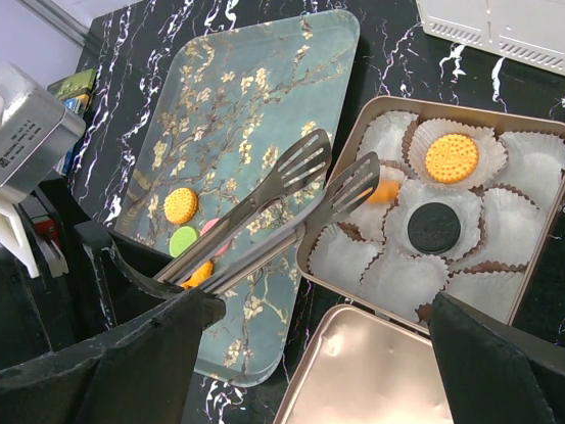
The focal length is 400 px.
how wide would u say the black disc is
Best guess: 0.045m.
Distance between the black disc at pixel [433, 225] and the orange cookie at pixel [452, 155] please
Best guess: 0.068m.
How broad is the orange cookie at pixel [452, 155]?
Around 0.047m across.
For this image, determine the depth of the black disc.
Approximately 0.357m.
